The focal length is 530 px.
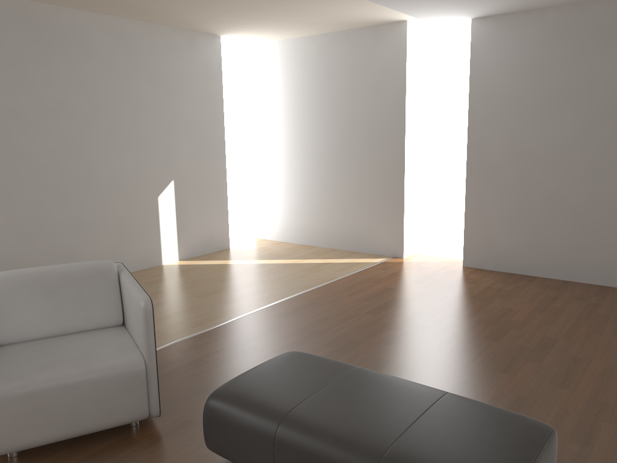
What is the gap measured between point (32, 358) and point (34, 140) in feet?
9.38

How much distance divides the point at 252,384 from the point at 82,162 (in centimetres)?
366

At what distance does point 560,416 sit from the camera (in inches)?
105

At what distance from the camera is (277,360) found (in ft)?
8.44

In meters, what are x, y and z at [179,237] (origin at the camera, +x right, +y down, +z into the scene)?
(-1.49, 0.07, 6.17)

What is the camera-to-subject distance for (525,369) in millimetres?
3210

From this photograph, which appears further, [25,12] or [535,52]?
[535,52]

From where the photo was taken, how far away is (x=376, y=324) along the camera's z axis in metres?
4.02

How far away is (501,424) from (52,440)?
6.27 ft

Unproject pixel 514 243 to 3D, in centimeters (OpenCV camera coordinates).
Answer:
(206, 12, 534)

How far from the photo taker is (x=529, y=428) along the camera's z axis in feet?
6.39

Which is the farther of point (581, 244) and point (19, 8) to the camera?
point (581, 244)

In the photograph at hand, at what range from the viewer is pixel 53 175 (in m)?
4.93

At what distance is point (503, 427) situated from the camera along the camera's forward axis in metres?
1.95

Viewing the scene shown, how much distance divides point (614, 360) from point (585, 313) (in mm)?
930

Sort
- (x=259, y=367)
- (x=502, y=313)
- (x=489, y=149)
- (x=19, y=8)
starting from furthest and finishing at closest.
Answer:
(x=489, y=149) > (x=19, y=8) > (x=502, y=313) > (x=259, y=367)

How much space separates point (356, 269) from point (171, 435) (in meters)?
3.37

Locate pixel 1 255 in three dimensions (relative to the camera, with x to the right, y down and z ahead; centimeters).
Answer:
(-266, 21, 463)

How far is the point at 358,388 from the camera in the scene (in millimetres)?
2249

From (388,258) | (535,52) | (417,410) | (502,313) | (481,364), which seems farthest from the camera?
(388,258)

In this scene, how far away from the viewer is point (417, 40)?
5912 mm

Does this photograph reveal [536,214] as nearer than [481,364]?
No

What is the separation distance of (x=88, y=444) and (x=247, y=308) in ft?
6.70
